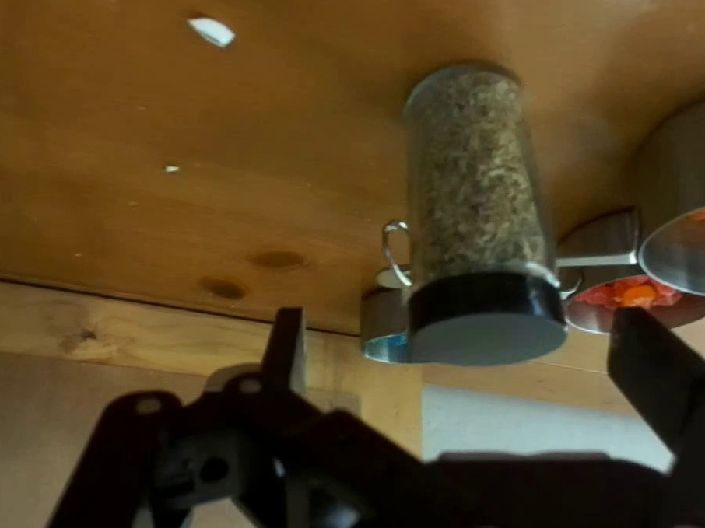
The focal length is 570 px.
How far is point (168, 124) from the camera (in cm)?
21.5
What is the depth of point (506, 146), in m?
0.16
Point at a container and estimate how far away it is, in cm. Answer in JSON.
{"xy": [486, 320], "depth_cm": 14.1}
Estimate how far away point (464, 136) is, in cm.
16.5
